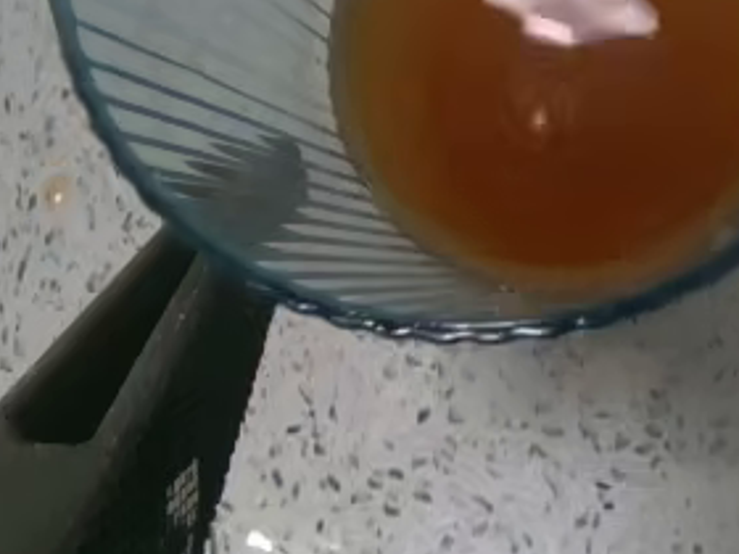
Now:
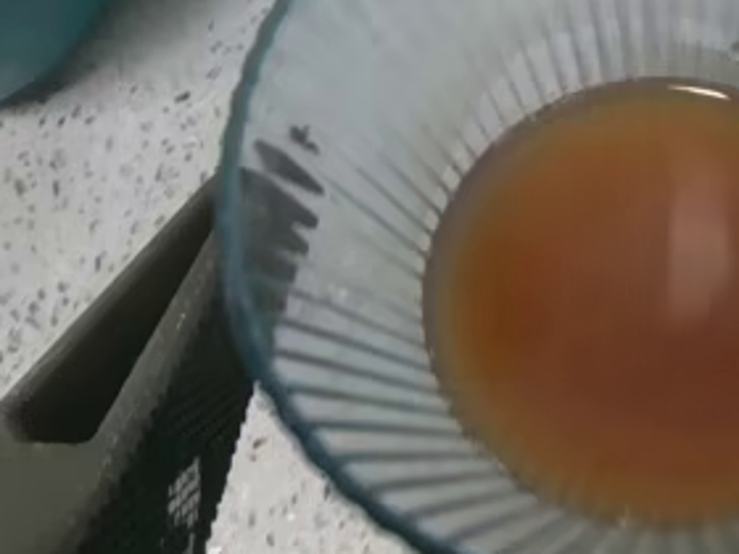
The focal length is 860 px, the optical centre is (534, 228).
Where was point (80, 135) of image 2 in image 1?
out of view
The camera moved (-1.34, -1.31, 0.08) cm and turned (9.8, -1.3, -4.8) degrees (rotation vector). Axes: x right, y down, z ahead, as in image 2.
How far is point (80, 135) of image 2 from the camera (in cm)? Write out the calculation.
Same point in image 1: out of view, so can't triangulate
Depth ~ 22.1 cm
